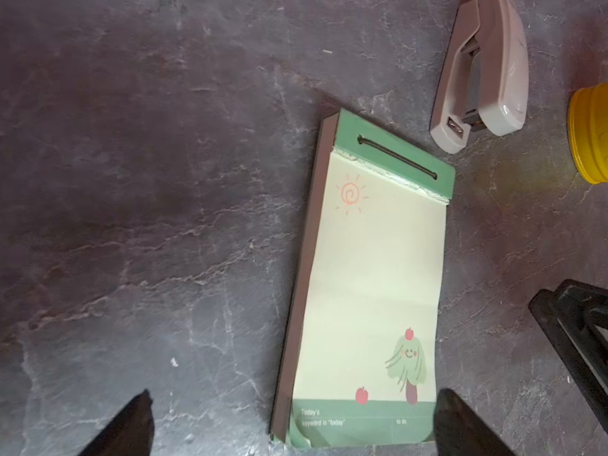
**Which edge of the pale green page, left or right as the camera sees it, should a person grab to hold it at the end farthest from the gripper?**
right

**Annotating this image, I draw a line starting at the gripper and ending at the pale green page. Does it head left or right?**
right

**A scan reads the image's pixels row by row starting from the bottom. Which does it reach first, the pale green page or the orange sun doodle?**
the pale green page

**Reading the photo row by row from the top, which of the pale green page or the orange sun doodle would you reach first?**
the orange sun doodle

